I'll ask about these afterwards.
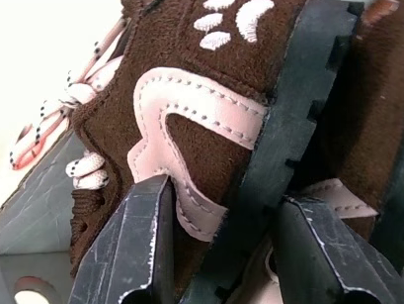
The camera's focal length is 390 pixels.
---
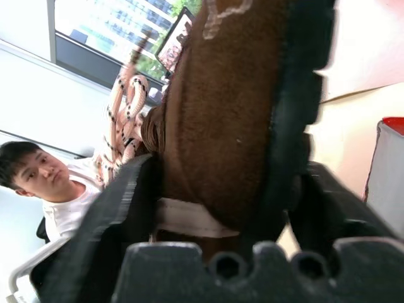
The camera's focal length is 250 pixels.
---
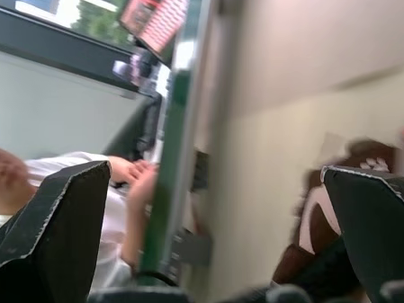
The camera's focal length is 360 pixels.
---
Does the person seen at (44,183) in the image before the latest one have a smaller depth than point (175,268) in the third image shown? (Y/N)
N

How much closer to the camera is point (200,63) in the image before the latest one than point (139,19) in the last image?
101.4 cm

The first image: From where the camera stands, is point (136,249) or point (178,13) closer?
point (136,249)

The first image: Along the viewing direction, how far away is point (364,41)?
9.6 cm

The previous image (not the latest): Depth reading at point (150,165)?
8.6 cm

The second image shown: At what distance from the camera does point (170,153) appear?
7.9 cm

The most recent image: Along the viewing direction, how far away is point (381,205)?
7.8 cm

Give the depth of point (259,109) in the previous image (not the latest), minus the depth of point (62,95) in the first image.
-7.4 cm

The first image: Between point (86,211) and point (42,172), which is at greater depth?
point (42,172)

